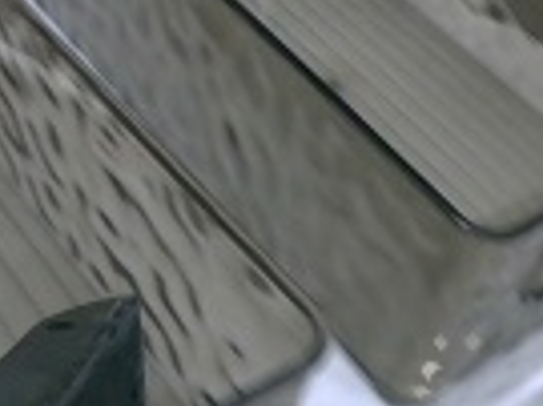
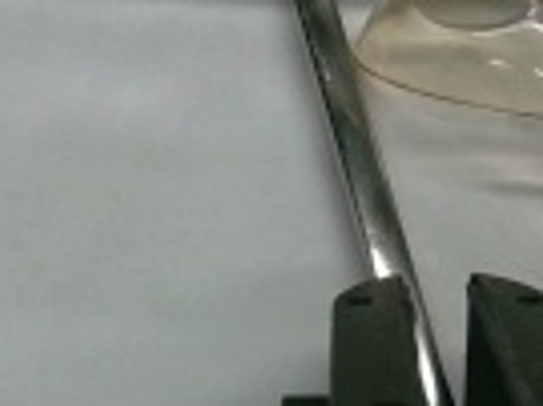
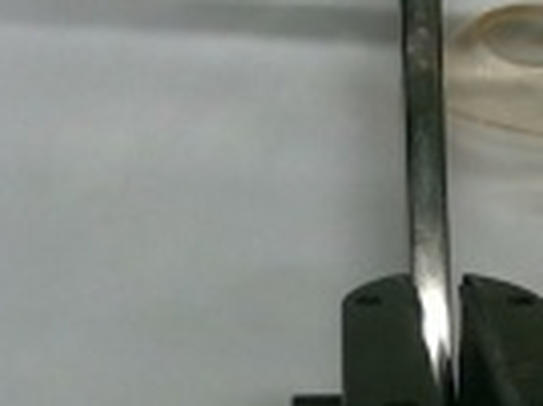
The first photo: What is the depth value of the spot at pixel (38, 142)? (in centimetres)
The spot at pixel (38, 142) sits 25.8 centimeters from the camera.
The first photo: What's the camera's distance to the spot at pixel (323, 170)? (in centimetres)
The spot at pixel (323, 170) has a depth from the camera of 23.4 centimeters.
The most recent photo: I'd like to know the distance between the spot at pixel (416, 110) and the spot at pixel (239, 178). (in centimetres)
As the crow flies, the spot at pixel (416, 110) to the spot at pixel (239, 178) is 3.0 centimeters.
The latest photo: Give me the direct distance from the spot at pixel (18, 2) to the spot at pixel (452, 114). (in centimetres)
The actual distance between the spot at pixel (18, 2) and the spot at pixel (452, 114) is close to 7.4 centimeters.
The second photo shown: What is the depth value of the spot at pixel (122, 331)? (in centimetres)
The camera is separated from the spot at pixel (122, 331) by 11.4 centimeters.
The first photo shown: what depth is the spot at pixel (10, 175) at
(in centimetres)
Relative to the camera, the spot at pixel (10, 175) sits at a depth of 29.0 centimeters.
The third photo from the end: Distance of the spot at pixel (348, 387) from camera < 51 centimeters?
Yes.
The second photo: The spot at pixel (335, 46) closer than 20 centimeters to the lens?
Yes.
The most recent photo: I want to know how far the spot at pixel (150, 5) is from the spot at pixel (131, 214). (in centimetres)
Measured in 3D, the distance from the spot at pixel (150, 5) to the spot at pixel (131, 214) is 4.1 centimeters.
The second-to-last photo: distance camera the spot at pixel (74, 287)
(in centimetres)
The z-distance from the camera to the spot at pixel (74, 287) is 11.7 centimeters.
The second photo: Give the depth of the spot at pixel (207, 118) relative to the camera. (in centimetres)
In camera coordinates, the spot at pixel (207, 118) has a depth of 13.0 centimeters.
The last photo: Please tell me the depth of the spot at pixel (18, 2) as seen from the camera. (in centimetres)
The depth of the spot at pixel (18, 2) is 15.4 centimeters.
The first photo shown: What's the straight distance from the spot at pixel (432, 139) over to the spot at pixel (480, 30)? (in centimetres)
The Euclidean distance from the spot at pixel (432, 139) to the spot at pixel (480, 30) measures 6.7 centimeters.
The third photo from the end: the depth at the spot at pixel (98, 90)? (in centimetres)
From the look of it, the spot at pixel (98, 90) is 21.4 centimeters from the camera.
